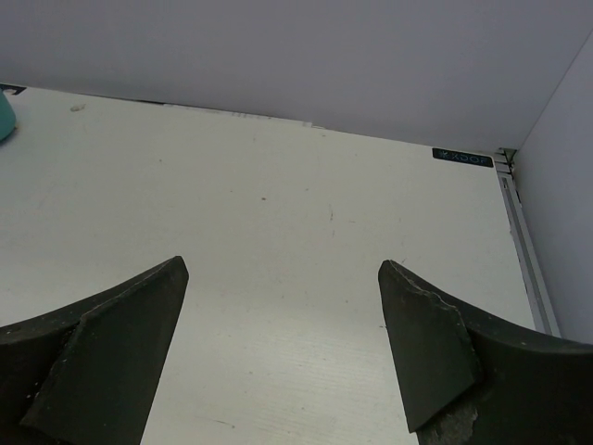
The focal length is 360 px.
<question>Checking: how far is the spot at pixel column 186, row 361 from my camera right now?</question>
<answer>The depth is 16.1 inches.</answer>
<question>Depth order question: does the spot at pixel column 447, row 50 come after the spot at pixel column 503, row 287 going away from the camera? Write 1 for yes and 0 for no.</question>
<answer>1</answer>
<question>Tell me how far into the scene the spot at pixel column 474, row 146 sits, measured from the camera.</question>
<answer>28.1 inches or so.</answer>
<question>Judging by depth only, is the spot at pixel column 345, row 294 nearer to the viewer than the spot at pixel column 388, row 111? Write 1 for yes and 0 for no.</question>
<answer>1</answer>
<question>From where this photo was taken, how far away is the spot at pixel column 576, row 236?</question>
<answer>That's 19.3 inches.</answer>
<question>The spot at pixel column 186, row 361 to the spot at pixel column 345, row 294, how far?</question>
<answer>Around 8.2 inches.</answer>
